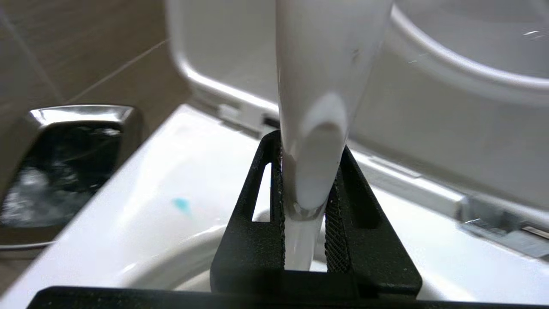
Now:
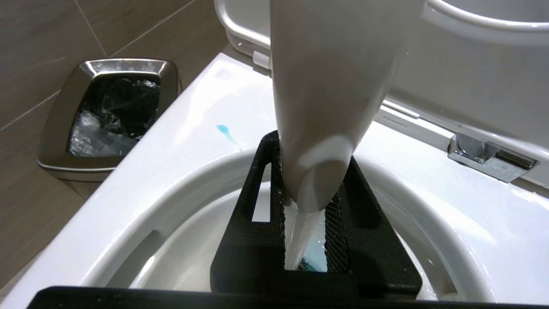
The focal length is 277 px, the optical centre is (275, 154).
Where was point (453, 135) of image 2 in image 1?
[462, 198]
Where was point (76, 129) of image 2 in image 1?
[14, 191]
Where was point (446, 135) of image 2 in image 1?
[454, 198]
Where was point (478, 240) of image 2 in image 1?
out of view
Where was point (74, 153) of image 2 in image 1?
[7, 222]
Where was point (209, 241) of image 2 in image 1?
out of view
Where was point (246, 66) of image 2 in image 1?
[212, 120]
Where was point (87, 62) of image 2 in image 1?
[35, 111]
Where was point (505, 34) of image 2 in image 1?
[532, 91]
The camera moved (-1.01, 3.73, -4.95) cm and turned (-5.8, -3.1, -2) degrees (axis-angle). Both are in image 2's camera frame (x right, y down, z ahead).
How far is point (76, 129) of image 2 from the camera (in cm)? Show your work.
Match in image 1: (14, 191)
Lens distortion: small
Without the rotation = (14, 191) rotated by (5.8, 3.1, 2) degrees = (42, 153)
Parallax in x = 42 - 76 = -34 px
Pixels from centre = 42 - 275 = -233 px
Depth = (focal length × move right - pixels from centre × move ahead) / parallax = (277 × (-1.01) - (-233) × (-4.95)) / (-34) = (-279.77 - 1153.35) / (-34) = -1433.12 / (-34) = 42.2 cm
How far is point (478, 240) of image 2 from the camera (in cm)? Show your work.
Match in image 1: out of view, so can't triangulate
Depth ≈ 22.2 cm
